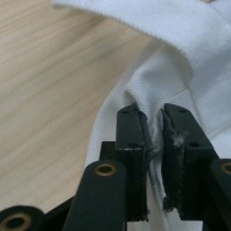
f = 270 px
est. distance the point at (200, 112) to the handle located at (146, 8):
7.0 centimeters
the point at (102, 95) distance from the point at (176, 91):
5.9 centimeters
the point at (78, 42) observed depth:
18.6 centimeters
